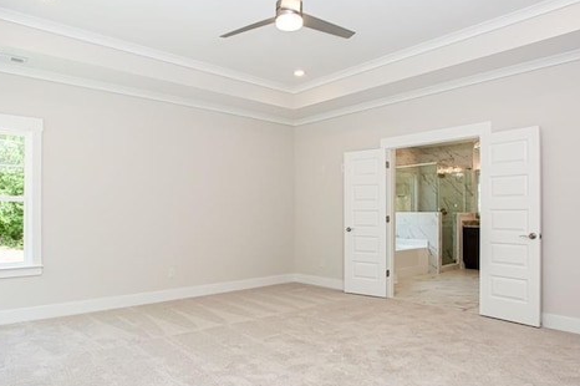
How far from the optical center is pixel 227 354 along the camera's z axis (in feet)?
11.7

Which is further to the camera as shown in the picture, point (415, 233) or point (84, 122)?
point (415, 233)

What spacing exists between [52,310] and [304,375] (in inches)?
124

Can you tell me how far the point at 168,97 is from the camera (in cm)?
575

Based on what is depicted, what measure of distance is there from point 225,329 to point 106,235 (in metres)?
1.98

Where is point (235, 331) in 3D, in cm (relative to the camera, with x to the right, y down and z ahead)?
(-53, 136, 422)

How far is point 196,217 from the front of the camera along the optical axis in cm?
603

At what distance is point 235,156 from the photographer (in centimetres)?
657

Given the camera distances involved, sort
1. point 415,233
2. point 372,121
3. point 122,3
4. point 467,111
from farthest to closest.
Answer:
point 415,233, point 372,121, point 467,111, point 122,3

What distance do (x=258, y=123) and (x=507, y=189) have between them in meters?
3.63

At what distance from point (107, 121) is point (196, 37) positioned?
5.10 feet

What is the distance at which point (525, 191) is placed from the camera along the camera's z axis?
4725 mm

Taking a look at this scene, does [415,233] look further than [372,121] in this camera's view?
Yes

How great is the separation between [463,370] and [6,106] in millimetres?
4974

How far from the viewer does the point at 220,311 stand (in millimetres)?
5028

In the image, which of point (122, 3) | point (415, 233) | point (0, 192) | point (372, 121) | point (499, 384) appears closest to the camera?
point (499, 384)

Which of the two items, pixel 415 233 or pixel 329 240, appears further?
pixel 415 233

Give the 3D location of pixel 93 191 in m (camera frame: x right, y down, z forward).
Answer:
(-2.33, -0.02, 5.07)

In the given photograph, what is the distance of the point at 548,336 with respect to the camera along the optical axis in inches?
166

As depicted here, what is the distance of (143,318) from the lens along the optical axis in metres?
4.68

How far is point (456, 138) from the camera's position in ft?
17.7

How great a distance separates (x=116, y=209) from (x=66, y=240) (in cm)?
68

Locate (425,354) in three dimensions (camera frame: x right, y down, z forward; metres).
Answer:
(1.10, 1.33, 3.63)
